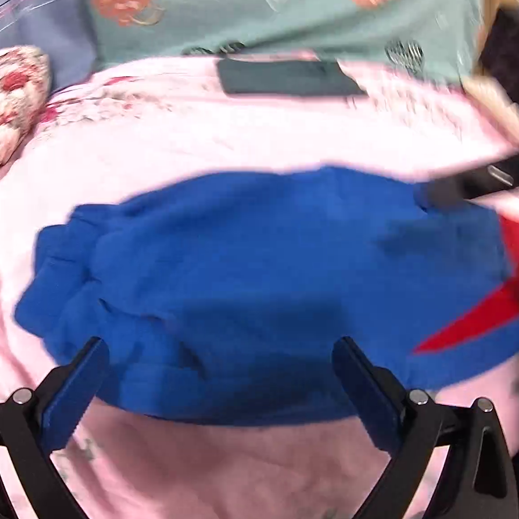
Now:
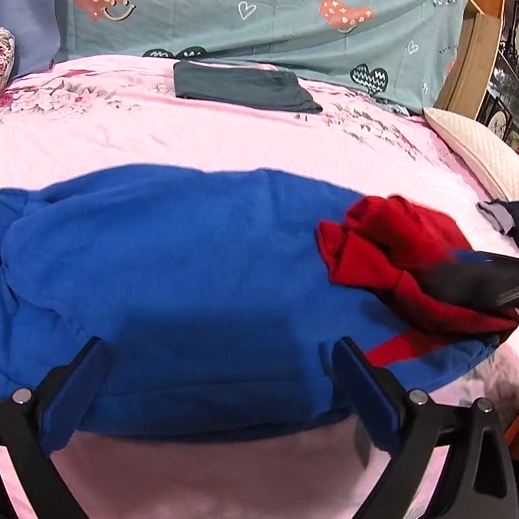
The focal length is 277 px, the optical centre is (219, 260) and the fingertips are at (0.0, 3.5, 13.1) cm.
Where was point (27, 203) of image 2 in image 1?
[109, 218]
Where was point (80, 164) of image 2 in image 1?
[147, 172]
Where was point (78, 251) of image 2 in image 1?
[169, 261]
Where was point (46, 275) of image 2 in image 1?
[142, 285]
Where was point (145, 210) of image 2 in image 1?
[227, 215]
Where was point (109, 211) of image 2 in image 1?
[194, 220]
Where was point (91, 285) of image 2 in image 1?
[187, 291]
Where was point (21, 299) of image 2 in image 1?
[116, 310]
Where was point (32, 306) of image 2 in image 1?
[130, 316]
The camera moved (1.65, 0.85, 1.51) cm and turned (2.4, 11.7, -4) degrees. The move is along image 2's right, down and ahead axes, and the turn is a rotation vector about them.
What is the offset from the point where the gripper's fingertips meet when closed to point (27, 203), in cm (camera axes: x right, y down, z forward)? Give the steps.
In image 1: (109, 218)
Lens distortion: too large to triangulate
Depth by eye ≈ 14.7 cm
Right of the camera ≈ -12.6 cm
Down from the camera ≈ -3.7 cm
Offset = (right, down, depth) - fingertips = (-12.6, -3.7, 14.7) - (0.0, 3.5, 13.1) = (-12.6, -7.2, 1.6) cm
Would closing now pinch that exact spot? no
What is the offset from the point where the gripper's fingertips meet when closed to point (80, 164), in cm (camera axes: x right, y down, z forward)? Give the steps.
In image 1: (147, 172)
Lens distortion: too large to triangulate
Depth by eye ≈ 24.6 cm
Right of the camera ≈ -14.2 cm
Down from the camera ≈ -9.9 cm
Offset = (right, down, depth) - fingertips = (-14.2, -9.9, 24.6) - (0.0, 3.5, 13.1) = (-14.2, -13.4, 11.5) cm
Would closing now pinch that exact spot? no
